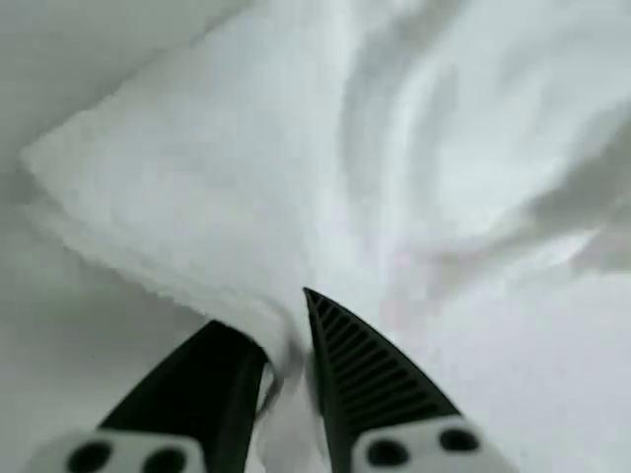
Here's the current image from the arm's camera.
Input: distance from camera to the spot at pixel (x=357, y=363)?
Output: ~100mm.
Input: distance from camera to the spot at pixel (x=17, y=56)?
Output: ~140mm.
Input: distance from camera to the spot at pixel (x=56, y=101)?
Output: ~146mm.
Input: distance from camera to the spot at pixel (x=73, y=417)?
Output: ~211mm.
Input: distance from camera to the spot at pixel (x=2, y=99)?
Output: ~145mm.
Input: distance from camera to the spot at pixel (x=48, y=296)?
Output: ~180mm.
